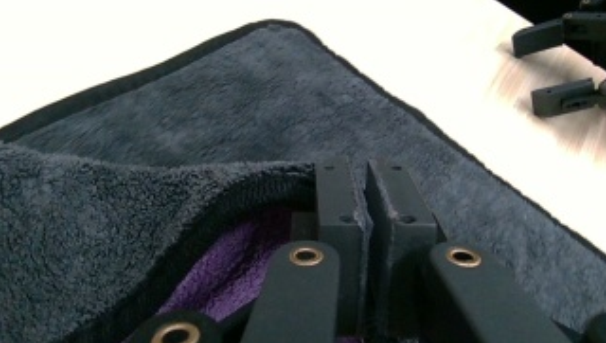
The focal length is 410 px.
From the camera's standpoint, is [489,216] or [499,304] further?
[489,216]

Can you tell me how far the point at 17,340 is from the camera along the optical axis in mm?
108

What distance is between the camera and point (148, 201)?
142 mm

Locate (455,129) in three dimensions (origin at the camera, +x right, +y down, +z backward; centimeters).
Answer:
(10.3, -2.8, -27.2)

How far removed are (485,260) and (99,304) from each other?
107 millimetres

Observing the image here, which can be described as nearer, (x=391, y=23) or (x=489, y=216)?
(x=489, y=216)

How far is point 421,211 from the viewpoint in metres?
0.083

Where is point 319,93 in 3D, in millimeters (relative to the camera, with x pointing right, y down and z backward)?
(10, -46, -245)

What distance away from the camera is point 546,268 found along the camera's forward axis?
0.210 meters

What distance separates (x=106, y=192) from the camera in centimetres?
14.5

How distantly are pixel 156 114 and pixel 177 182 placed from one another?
7.5cm

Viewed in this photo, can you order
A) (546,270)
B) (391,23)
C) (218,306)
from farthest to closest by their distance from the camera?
(391,23) > (546,270) > (218,306)

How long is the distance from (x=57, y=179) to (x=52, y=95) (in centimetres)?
7.6

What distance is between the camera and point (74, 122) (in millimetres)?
190

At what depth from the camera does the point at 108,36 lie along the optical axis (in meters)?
0.238

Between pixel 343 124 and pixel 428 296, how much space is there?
16.8 cm

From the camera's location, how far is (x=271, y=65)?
0.810 ft

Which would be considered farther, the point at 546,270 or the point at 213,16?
the point at 213,16

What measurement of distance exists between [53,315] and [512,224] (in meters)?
0.213

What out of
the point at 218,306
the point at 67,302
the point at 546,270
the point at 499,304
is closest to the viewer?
the point at 499,304

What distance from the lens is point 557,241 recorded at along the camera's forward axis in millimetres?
225

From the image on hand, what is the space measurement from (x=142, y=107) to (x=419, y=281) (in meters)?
0.170

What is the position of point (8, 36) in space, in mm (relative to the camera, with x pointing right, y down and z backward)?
(-153, -70, -218)
